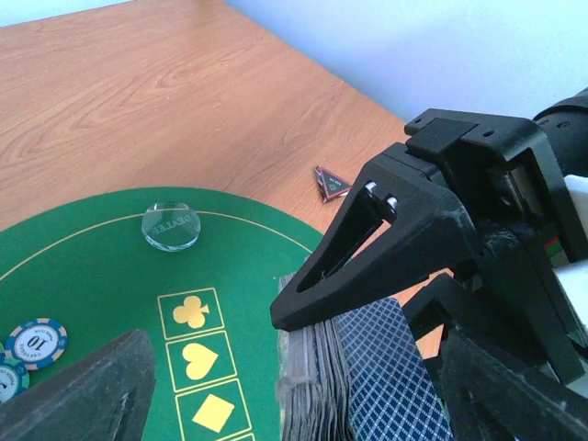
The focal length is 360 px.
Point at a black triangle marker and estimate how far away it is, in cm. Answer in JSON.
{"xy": [333, 187], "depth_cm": 51.9}
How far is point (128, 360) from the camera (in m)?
0.078
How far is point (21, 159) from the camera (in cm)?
37.3
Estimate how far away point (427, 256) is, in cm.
10.5
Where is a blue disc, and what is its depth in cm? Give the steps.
Position in the image: (38, 342)
Opposite edges: (20, 326), (54, 360)
Size in the image = √((54 − 20)² + (360 − 326)²) = 48 px
Actual size ≈ 3.9 cm
Depth = focal length × actual size / size in the image = 360 × 3.9 / 48 = 29.2 cm
